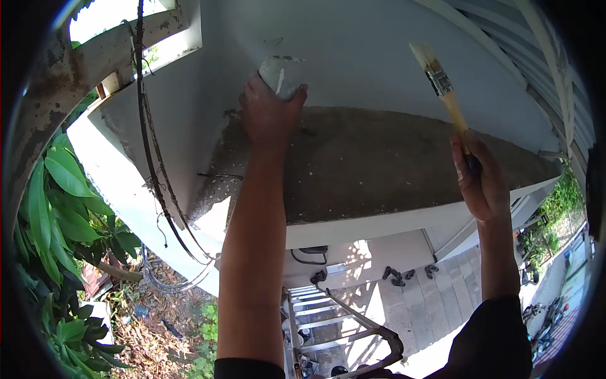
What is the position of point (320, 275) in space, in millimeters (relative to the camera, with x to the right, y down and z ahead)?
(237, 1269, 2758)

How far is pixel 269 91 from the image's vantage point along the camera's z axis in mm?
302

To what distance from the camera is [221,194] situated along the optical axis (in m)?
0.325

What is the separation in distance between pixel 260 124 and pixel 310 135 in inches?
6.91

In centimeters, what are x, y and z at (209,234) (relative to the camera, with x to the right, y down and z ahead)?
(-15.1, 6.7, 27.6)

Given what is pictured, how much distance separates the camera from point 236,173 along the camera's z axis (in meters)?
0.362

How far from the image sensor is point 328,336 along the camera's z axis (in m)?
2.260

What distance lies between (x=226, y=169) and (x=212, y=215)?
4.33 inches

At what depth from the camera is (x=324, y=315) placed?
242.5 cm

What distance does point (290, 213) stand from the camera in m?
0.308

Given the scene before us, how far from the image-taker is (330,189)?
345 millimetres

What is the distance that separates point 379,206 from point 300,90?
258 millimetres

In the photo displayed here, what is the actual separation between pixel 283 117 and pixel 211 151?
0.639 ft

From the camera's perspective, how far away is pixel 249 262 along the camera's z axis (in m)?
0.203

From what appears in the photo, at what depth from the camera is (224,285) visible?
189 mm

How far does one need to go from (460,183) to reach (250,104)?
34.8 cm

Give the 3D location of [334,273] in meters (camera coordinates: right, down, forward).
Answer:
(0.475, 1.285, 2.867)

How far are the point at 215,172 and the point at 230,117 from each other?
0.747ft
